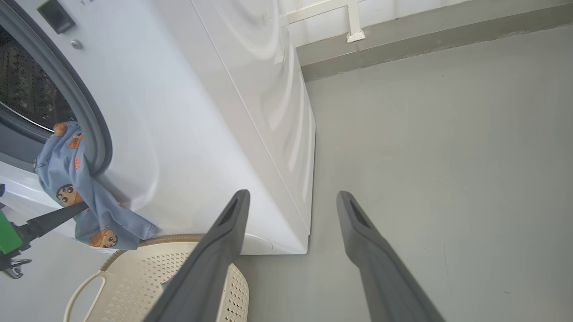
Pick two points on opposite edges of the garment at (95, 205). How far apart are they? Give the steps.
Actual span ≈ 21.2 cm
Endpoints: (46, 140), (128, 249)
Apparent span = √((128 − 46)² + (249 − 140)²) = 136 px
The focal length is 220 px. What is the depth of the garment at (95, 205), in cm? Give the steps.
Distance from the camera = focal length × actual span / apparent span = 220 × 21.2 / 136 = 34.3 cm
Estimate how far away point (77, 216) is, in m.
0.304
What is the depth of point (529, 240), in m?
0.322
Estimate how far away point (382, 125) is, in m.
0.605
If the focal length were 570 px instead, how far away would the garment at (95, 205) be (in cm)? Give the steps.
Distance from the camera = focal length × actual span / apparent span = 570 × 21.2 / 136 = 88.9 cm
